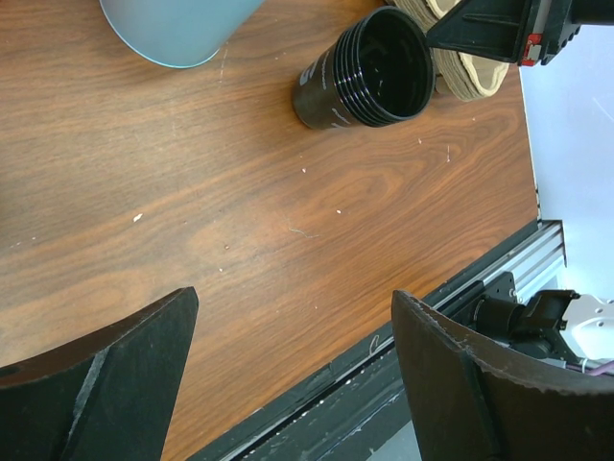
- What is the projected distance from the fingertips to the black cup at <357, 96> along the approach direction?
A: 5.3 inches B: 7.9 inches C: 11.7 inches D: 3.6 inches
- B
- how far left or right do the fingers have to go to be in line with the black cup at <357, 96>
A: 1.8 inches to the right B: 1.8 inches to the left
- A
